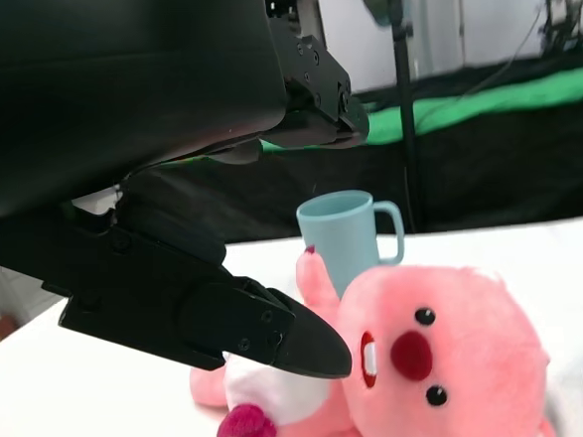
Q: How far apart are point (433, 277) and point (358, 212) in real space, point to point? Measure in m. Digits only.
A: 0.172
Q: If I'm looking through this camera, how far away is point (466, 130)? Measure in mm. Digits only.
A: 752
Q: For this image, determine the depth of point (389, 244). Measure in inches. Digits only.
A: 20.1
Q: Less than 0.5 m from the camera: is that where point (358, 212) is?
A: yes
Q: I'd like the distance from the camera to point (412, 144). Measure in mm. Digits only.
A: 794
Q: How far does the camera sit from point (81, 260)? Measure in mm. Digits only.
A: 82
